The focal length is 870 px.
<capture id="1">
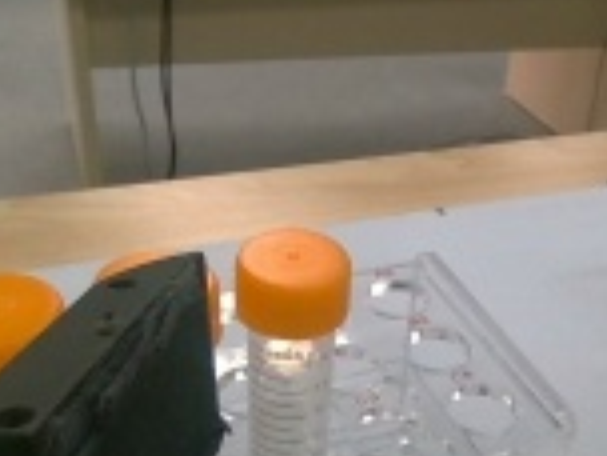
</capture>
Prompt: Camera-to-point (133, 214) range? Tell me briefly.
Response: The photo places point (133, 214) at a depth of 45.6 cm.

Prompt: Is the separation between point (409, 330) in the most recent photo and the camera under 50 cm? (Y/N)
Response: Y.

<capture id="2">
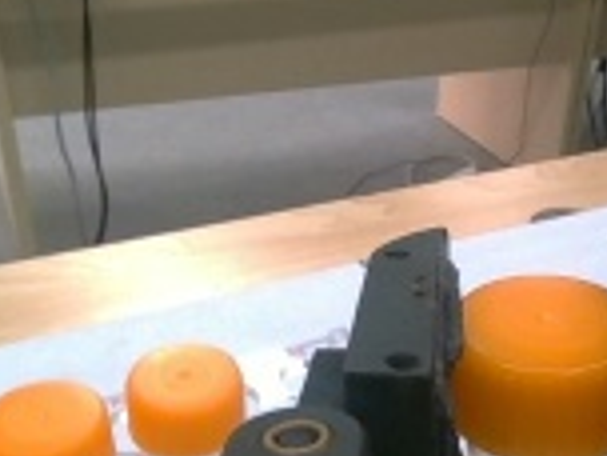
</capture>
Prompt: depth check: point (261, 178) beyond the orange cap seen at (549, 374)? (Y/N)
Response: Y.

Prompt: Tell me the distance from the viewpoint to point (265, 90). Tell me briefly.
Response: Along the camera's viewing axis, point (265, 90) is 162.9 cm out.

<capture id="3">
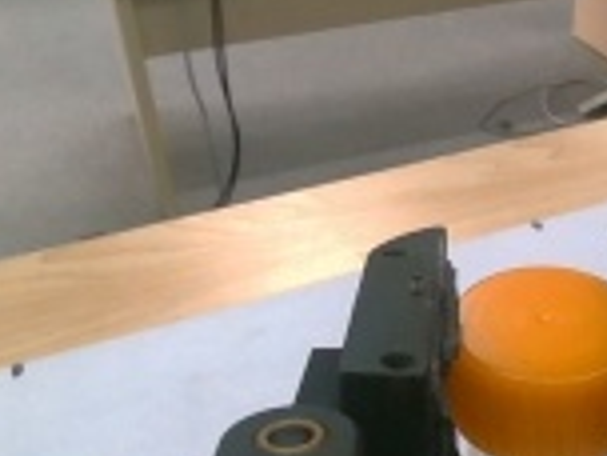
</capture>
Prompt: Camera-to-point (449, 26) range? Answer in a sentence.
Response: The distance between the camera and point (449, 26) comes out to 243.7 cm.

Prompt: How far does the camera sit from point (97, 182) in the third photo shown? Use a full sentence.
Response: Relative to the camera, point (97, 182) in the third photo shown sits at a depth of 187.8 cm.

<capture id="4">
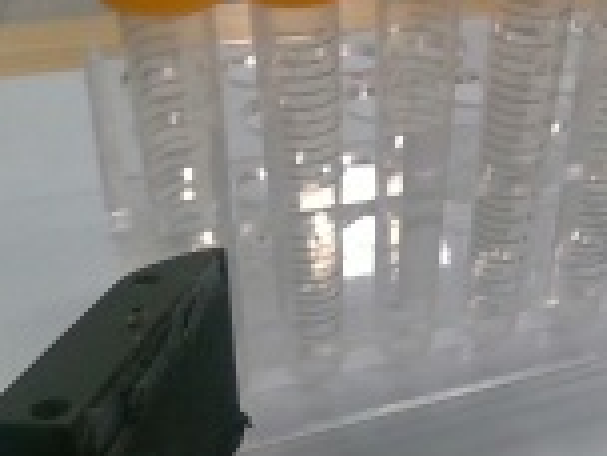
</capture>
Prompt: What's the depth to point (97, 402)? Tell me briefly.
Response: The z-distance from the camera to point (97, 402) is 7.0 cm.

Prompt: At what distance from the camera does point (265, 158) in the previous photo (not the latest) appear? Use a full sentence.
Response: In camera coordinates, point (265, 158) in the previous photo (not the latest) has a depth of 187.9 cm.

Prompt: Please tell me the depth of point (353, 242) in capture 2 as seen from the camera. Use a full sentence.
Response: The distance between the lens and point (353, 242) in capture 2 is 49.0 cm.

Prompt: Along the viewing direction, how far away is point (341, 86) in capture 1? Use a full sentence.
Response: Point (341, 86) in capture 1 appears at a camera distance of 244.1 cm.

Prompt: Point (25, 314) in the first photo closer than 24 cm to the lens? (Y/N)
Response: Y.

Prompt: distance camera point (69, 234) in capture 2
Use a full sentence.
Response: Point (69, 234) in capture 2 appears at a camera distance of 184.1 cm.

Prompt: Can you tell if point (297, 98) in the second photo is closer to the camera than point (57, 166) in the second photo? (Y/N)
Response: N.

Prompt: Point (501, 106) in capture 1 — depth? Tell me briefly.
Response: Point (501, 106) in capture 1 sits 238.5 cm from the camera.

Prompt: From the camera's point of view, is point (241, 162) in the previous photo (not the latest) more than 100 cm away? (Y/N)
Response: Y.

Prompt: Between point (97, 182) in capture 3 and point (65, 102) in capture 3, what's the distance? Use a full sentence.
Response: The estimated distance from point (65, 102) in capture 3 to point (97, 182) in capture 3 is 43.0 cm.

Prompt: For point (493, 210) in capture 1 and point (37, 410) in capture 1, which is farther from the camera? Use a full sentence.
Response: Comparing point (37, 410) in capture 1 and point (493, 210) in capture 1, the more distant object is point (493, 210) in capture 1.

